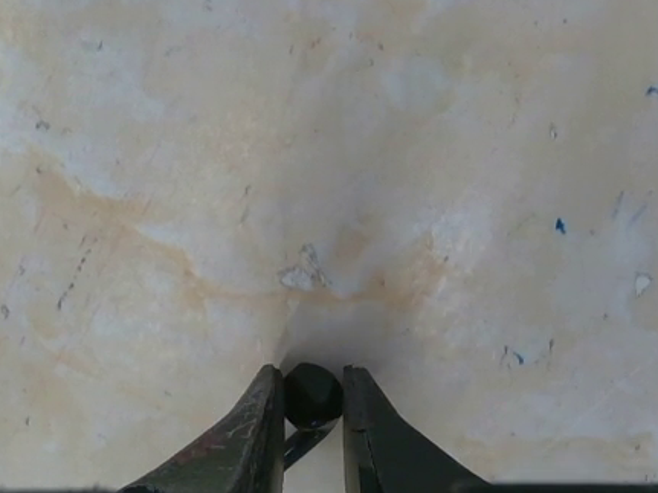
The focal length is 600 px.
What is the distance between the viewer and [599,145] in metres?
0.138

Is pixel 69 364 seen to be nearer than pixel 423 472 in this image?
No

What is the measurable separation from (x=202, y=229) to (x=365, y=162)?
0.136ft

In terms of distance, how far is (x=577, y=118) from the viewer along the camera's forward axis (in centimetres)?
13.7

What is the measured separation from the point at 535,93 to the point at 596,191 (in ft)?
0.089

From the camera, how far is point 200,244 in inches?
5.66

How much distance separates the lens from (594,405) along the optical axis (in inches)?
5.97

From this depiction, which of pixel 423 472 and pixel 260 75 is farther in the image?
pixel 260 75

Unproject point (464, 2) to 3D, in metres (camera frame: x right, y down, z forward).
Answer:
(0.029, -0.052, 0.132)

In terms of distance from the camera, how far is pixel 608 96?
0.445 ft

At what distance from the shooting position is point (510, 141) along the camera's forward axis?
0.138 meters

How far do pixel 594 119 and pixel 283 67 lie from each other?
7.1 centimetres

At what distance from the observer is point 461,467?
0.083m

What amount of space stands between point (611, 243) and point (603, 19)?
0.050 m

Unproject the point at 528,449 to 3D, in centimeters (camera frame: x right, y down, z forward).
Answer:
(5.3, 5.4, 15.5)

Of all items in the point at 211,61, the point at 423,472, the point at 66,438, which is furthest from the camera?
the point at 66,438

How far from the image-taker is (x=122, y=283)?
146 mm

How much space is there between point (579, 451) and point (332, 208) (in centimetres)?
9.3

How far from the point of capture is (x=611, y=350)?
5.84 inches

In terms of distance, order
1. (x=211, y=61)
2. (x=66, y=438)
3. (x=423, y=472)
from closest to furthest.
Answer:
1. (x=423, y=472)
2. (x=211, y=61)
3. (x=66, y=438)

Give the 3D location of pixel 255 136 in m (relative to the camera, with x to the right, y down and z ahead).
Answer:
(-0.017, -0.025, 0.138)

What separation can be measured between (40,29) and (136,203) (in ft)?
0.137

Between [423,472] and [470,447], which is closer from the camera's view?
[423,472]
